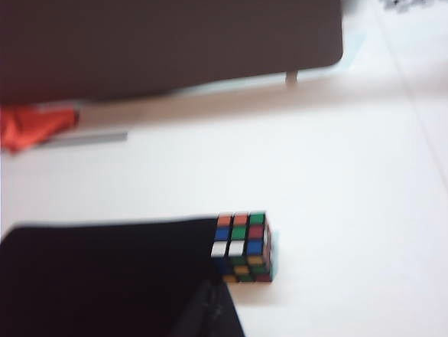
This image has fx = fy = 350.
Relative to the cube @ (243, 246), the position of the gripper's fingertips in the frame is lower.
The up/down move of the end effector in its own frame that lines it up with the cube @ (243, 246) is 184 millimetres down.
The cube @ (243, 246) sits 274 millimetres from the gripper's fingertips.
